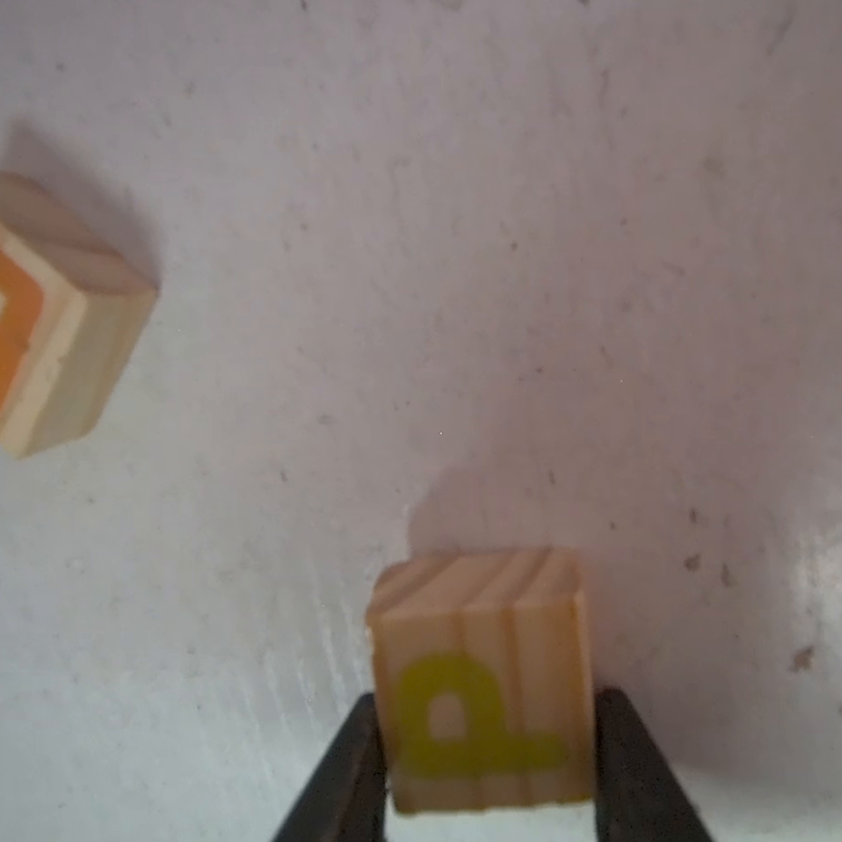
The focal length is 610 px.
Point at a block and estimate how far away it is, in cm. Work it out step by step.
Position in the image: (474, 622)
Endpoints: (375, 689), (590, 670)
Size in the image = √((590 − 375)² + (689 − 670)²) = 216 px
True size ≈ 2.9 cm
Depth = focal length × true size ÷ size in the image = 610 × 2.9 ÷ 216 = 8.2 cm
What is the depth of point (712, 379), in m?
0.086
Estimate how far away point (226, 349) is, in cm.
10.1
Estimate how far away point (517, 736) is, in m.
0.082
